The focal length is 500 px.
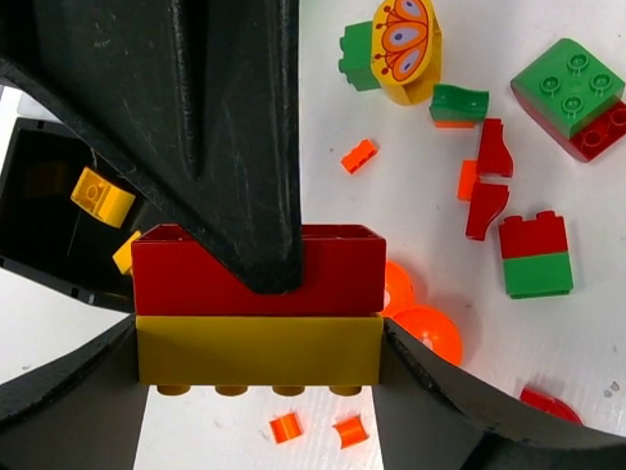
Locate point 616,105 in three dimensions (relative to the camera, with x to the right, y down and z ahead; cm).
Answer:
(16.1, -6.8, 27.9)

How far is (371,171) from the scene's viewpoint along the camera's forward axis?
34.8cm

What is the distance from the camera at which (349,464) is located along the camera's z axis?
314mm

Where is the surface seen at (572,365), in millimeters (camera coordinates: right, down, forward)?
(142, 71, 277)

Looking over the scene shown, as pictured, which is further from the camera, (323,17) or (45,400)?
(323,17)

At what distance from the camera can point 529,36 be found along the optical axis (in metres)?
0.32

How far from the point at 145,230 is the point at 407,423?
0.36 m

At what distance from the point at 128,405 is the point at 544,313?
0.25m

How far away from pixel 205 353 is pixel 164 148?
2.06 inches

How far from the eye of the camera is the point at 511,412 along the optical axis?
0.261 feet

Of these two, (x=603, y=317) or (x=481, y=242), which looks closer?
(x=603, y=317)

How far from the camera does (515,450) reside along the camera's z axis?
5.5 centimetres

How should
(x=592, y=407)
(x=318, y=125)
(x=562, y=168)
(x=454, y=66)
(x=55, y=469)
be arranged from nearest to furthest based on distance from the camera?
1. (x=55, y=469)
2. (x=592, y=407)
3. (x=562, y=168)
4. (x=454, y=66)
5. (x=318, y=125)

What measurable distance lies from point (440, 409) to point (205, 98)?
0.253 feet

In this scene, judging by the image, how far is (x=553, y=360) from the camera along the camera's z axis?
0.28 meters

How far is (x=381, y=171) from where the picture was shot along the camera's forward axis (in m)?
0.34

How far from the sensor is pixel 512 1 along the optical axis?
1.088 feet
